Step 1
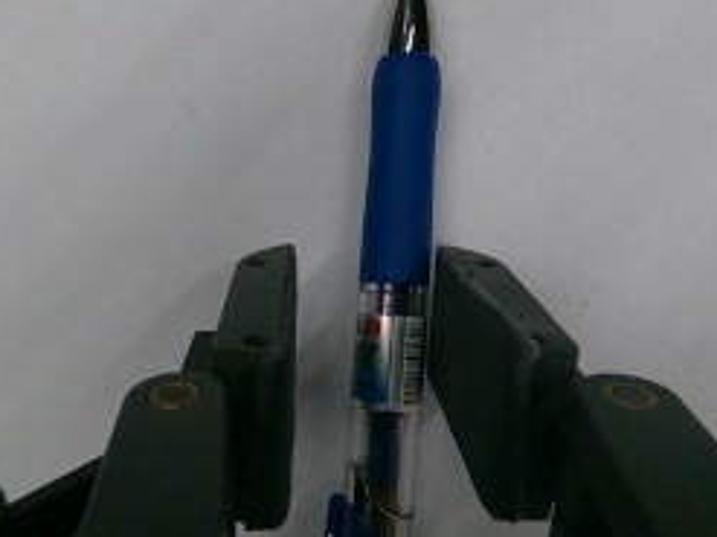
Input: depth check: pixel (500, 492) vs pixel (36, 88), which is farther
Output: Pixel (36, 88)
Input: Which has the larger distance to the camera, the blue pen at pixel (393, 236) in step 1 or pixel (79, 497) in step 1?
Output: The blue pen at pixel (393, 236) in step 1
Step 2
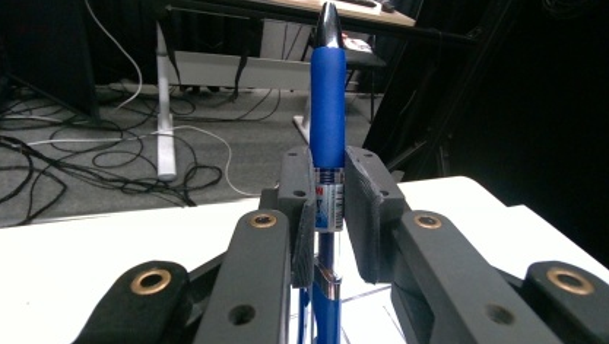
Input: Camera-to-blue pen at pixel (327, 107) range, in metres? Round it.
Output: Around 0.11 m
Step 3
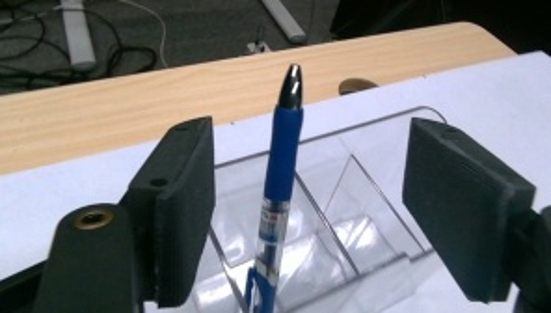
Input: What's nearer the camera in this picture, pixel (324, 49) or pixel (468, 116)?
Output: Pixel (468, 116)
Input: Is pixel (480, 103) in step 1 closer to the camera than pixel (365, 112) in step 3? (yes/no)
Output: Yes
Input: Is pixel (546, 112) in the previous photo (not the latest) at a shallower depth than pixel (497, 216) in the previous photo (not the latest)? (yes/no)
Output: No
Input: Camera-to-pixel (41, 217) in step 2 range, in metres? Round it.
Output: Around 1.01 m
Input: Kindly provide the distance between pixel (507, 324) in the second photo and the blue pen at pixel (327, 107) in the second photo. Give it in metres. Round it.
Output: Around 0.08 m
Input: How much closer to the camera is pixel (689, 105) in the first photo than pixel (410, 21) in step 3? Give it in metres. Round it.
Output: 1.24 m
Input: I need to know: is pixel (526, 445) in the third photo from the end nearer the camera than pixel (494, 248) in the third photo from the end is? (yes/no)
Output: Yes
